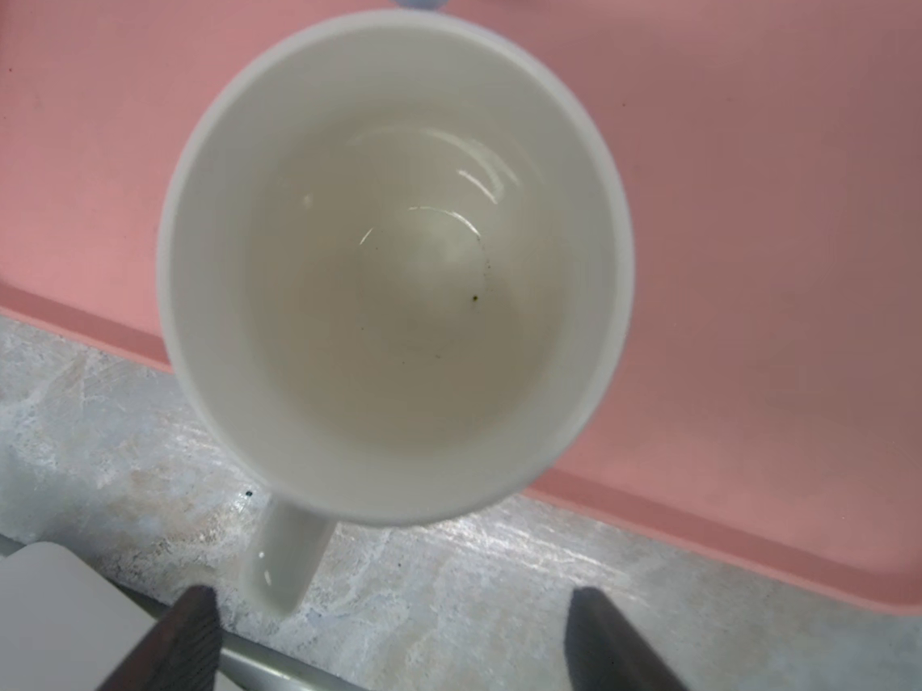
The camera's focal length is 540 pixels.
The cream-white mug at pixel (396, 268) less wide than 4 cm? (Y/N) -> N
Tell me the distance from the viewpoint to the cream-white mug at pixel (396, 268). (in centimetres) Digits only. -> 19.3
